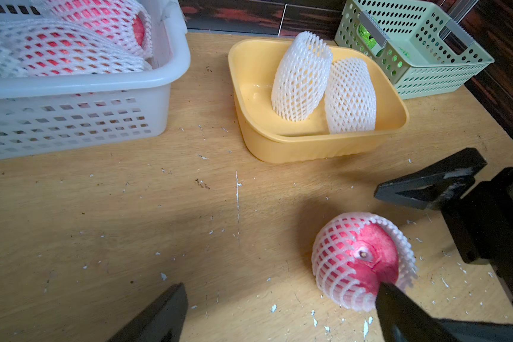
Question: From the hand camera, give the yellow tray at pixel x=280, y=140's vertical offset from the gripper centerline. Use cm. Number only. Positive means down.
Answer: -2.9

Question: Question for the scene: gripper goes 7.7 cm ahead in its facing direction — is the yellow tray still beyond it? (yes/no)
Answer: Yes

